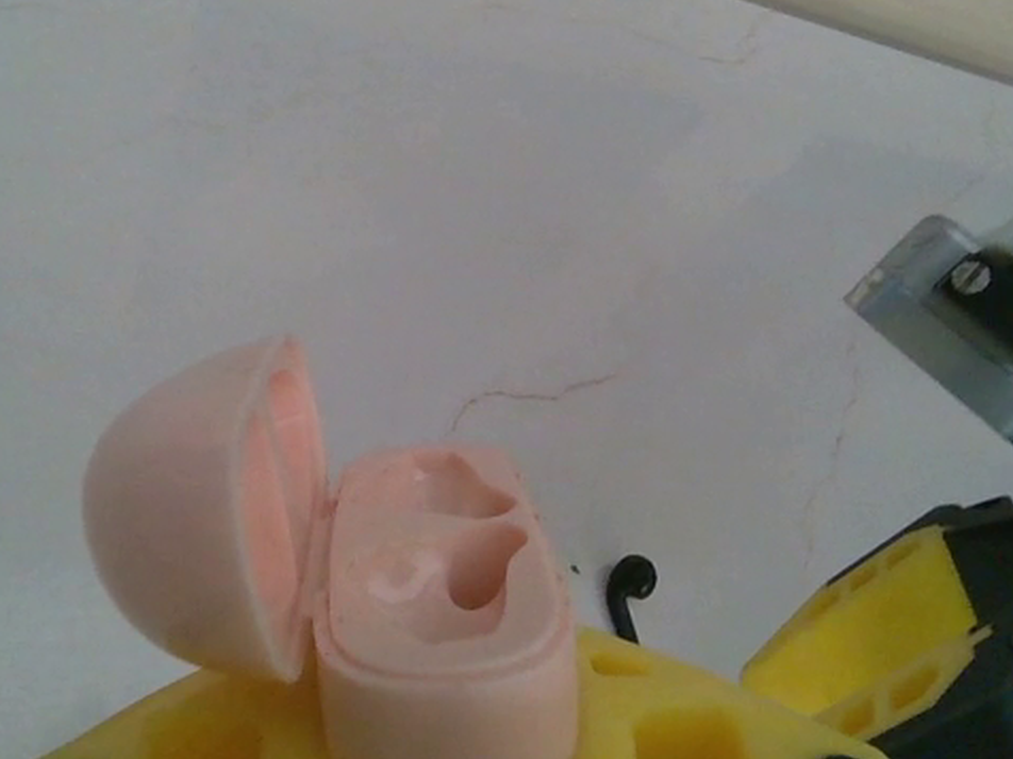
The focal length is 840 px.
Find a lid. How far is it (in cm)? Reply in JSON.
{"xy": [207, 479], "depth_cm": 5.8}
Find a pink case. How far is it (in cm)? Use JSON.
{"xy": [424, 577], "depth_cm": 7.1}
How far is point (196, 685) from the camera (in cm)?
7.3
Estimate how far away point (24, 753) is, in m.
0.205
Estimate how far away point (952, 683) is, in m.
0.131
